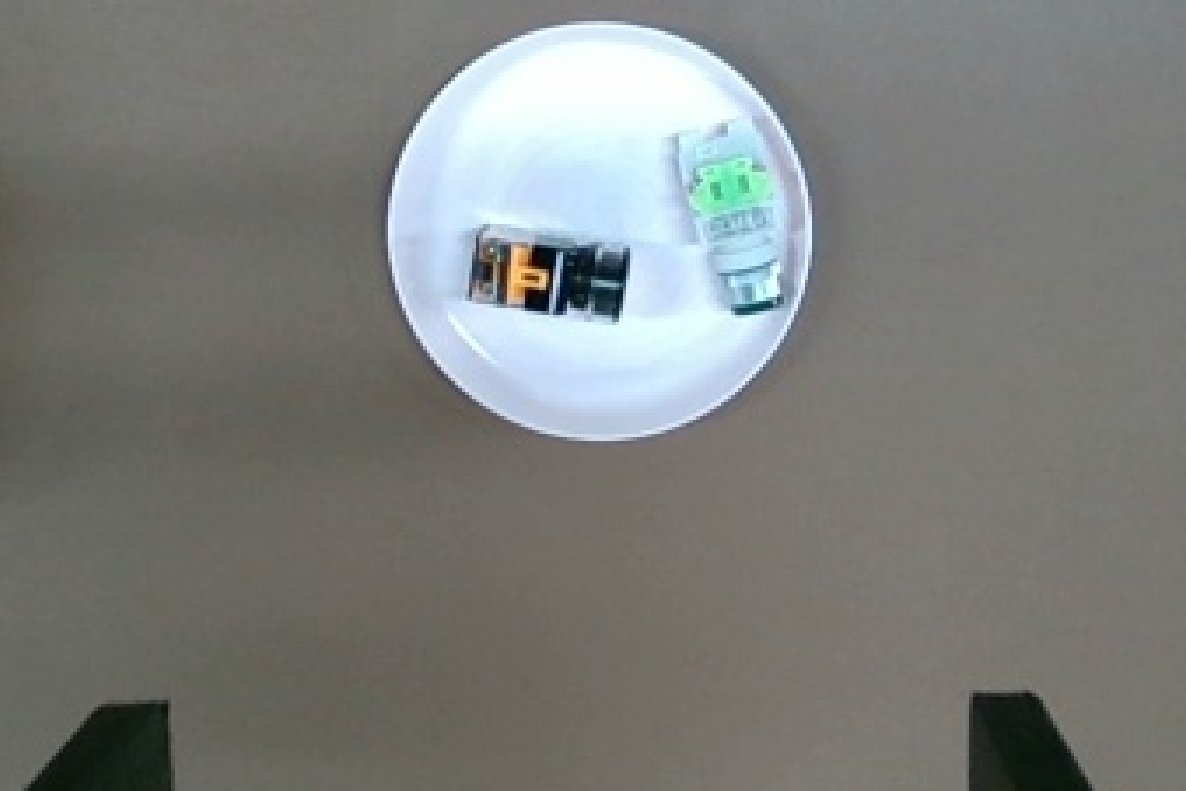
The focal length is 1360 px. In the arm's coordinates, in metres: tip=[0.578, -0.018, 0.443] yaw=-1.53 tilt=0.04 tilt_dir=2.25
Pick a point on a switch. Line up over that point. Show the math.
Switch: pixel (554, 281)
Where the gripper would land: (656, 225)
Offset right in the picture ≈ -0.043 m
Offset up in the picture ≈ -0.019 m
Picture right, in the arm's axes = (cos(yaw), sin(yaw)) = (cos(-1.53), sin(-1.53)) = (0.041, -0.999)
Picture up, in the arm's axes = (-sin(yaw), cos(yaw)) = (0.999, 0.041)
Move = offset right × picture right + offset up × picture up = -0.043 × (0.041, -0.999) + (-0.019) × (0.999, 0.041) = (-0.021, 0.042) m
Goal = tip + move = (0.578, -0.018) + (-0.021, 0.042) = (0.557, 0.024) m
Length of the move = √((-0.021)² + 0.042²) = 0.047 m
Lined up before moving (within 0.02 m)? 0.047 ≥ 0.02, so no
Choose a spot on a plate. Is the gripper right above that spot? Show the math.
Plate: pixel (582, 106)
Where the gripper would land: (656, 225)
Offset right in the picture ≈ -0.032 m
Offset up in the picture ≈ 0.053 m
Picture right, in the arm's axes = (cos(yaw), sin(yaw)) = (cos(-1.53), sin(-1.53)) = (0.041, -0.999)
Picture up, in the arm's axes = (-sin(yaw), cos(yaw)) = (0.999, 0.041)
Move = offset right × picture right + offset up × picture up = -0.032 × (0.041, -0.999) + 0.053 × (0.999, 0.041) = (0.052, 0.034) m
Goal = tip + move = (0.578, -0.018) + (0.052, 0.034) = (0.630, 0.016) m
Length of the move = √(0.052² + 0.034²) = 0.062 m
Lined up (within 0.02 m)? 0.062 ≥ 0.02, so no
